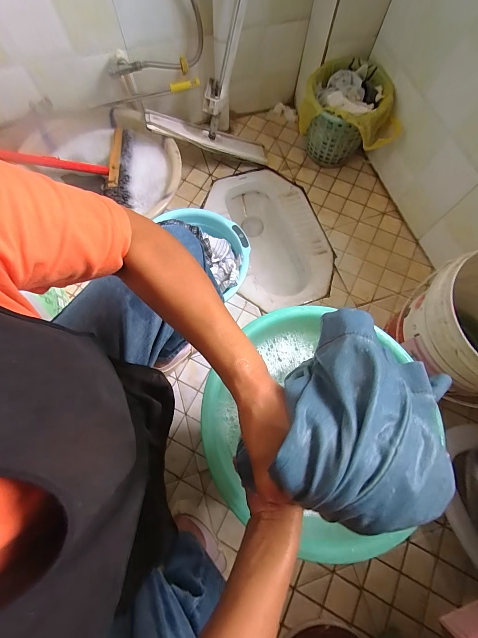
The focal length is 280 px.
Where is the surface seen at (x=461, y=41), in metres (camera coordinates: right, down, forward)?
(0.586, -0.733, 0.739)

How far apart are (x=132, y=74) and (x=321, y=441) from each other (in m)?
1.10

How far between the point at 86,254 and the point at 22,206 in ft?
0.17

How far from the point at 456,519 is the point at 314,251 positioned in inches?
33.49

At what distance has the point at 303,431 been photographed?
207 millimetres

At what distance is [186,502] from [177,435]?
0.16 meters

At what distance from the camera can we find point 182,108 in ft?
3.36

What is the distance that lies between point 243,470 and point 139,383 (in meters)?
0.23

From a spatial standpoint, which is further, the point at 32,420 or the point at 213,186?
the point at 213,186

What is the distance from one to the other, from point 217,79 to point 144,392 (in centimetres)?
100.1

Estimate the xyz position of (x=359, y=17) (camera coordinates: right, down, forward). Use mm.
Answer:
(378, -944, 877)

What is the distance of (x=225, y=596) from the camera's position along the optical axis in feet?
0.85

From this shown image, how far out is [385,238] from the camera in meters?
1.00

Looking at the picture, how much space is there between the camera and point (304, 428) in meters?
0.21

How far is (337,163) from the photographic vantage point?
1.02 meters

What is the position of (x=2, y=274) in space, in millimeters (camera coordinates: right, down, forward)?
(-154, -29, 182)

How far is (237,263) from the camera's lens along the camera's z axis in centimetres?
81.7

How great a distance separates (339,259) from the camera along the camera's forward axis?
986 millimetres

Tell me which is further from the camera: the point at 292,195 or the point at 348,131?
the point at 292,195

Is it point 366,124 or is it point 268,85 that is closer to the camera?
point 366,124

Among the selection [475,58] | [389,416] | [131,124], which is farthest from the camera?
[131,124]

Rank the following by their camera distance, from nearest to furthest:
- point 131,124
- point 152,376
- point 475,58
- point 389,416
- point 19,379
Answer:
point 19,379, point 389,416, point 152,376, point 475,58, point 131,124

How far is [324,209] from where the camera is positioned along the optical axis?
1054 millimetres
